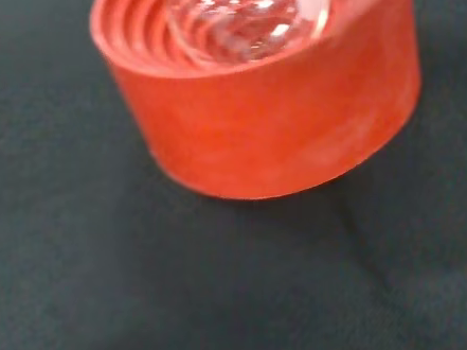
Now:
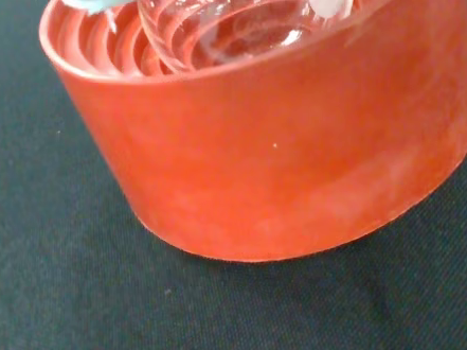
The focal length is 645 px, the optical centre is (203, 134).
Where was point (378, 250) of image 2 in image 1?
[348, 187]
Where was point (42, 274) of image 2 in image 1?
[94, 216]
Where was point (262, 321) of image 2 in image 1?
[267, 241]
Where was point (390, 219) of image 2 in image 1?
[357, 163]
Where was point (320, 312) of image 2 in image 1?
[308, 232]
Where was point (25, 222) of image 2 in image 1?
[72, 178]
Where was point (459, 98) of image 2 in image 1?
[403, 75]
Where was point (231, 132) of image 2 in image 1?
[246, 110]
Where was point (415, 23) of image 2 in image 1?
[373, 29]
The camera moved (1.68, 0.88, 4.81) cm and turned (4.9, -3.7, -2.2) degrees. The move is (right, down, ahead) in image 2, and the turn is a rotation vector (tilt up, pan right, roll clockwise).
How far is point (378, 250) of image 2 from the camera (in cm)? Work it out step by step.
In image 1: (348, 187)
Lens distortion: small
With the camera's turn undone = (348, 187) rotated by (-4.9, 3.7, 2.2) degrees = (391, 251)
Shift in x = 391 − 378 = 13 px
Pixels from centre = 391 − 203 = 188 px
Depth = (focal length × move right − pixels from centre × move ahead) ÷ shift = (645 × 1.68 − 188 × 4.81) ÷ 13 = (1083.6 − 904.28) ÷ 13 = 179.32 ÷ 13 = 13.8 cm
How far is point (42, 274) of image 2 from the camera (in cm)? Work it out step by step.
In image 1: (94, 216)
Lens distortion: small
With the camera's turn undone = (94, 216) rotated by (-4.9, 3.7, 2.2) degrees = (131, 268)
Shift in x = 131 − 42 = 89 px
Pixels from centre = 131 − 203 = -72 px
Depth = (focal length × move right − pixels from centre × move ahead) ÷ shift = (645 × 1.68 − (-72) × 4.81) ÷ 89 = (1083.6 − (-346.32)) ÷ 89 = 1429.92 ÷ 89 = 16.1 cm
